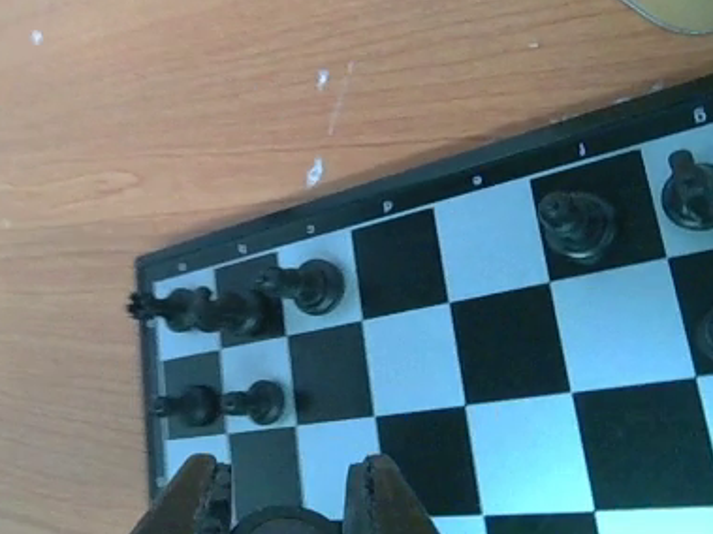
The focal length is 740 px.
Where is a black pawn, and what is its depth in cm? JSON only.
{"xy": [700, 198], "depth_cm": 18.0}
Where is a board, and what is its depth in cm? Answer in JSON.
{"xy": [633, 493], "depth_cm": 19.1}
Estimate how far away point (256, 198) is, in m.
0.304
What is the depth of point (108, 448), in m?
0.333
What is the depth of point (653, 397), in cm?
19.2
